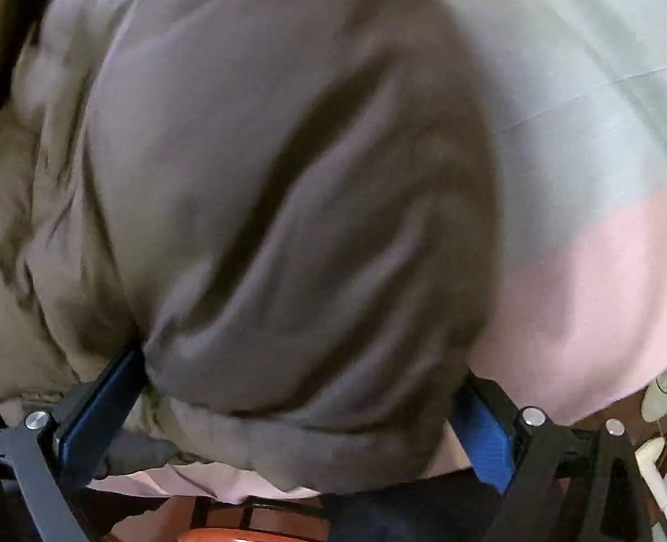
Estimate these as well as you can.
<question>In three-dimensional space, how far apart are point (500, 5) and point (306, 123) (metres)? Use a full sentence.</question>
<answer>The real-world distance between point (500, 5) and point (306, 123) is approximately 0.086 meters.</answer>
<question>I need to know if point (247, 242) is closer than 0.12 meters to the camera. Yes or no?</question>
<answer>Yes</answer>
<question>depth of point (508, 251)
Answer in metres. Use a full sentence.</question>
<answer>Point (508, 251) appears at a camera distance of 0.098 meters.</answer>
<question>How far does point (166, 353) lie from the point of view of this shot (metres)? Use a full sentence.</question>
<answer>The photo places point (166, 353) at a depth of 0.082 meters.</answer>
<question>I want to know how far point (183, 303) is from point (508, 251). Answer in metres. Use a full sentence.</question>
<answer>The straight-line distance between point (183, 303) and point (508, 251) is 0.095 meters.</answer>
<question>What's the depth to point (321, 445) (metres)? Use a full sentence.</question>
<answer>Seen from the camera, point (321, 445) lies at a depth of 0.081 meters.</answer>
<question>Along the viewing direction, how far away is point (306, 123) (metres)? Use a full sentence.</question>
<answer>The camera depth at point (306, 123) is 0.060 meters.</answer>
